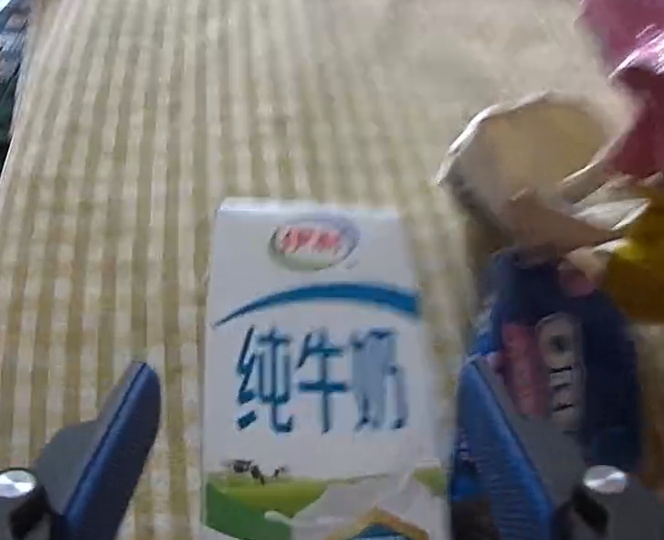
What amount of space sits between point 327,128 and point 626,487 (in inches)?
6.39

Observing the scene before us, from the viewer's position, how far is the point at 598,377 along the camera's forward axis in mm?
135

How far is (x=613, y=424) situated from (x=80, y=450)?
124 millimetres

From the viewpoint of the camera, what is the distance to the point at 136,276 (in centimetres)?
16.2

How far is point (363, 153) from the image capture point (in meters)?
0.200

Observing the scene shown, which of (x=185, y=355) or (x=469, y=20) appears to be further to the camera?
(x=469, y=20)

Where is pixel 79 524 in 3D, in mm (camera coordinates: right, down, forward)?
(-37, 38, 71)

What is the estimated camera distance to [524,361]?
0.138 metres

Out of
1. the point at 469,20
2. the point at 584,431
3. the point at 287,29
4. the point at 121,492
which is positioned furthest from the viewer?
the point at 469,20

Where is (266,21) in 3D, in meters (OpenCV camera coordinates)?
(-0.029, -0.110, 0.232)

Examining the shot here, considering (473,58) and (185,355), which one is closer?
(185,355)

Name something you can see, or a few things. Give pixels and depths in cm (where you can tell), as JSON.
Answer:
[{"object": "yellow checked tablecloth", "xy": [151, 166], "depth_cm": 18.4}, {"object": "white milk carton", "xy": [324, 431]}, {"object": "blue biscuit wrapper", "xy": [553, 376], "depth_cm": 13.5}]

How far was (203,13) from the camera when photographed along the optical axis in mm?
231

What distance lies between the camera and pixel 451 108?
0.219 meters

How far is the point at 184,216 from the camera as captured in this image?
0.175m

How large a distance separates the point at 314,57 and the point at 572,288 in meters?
0.142

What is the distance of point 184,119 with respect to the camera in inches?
7.75

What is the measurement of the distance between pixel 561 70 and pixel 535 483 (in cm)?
22.8
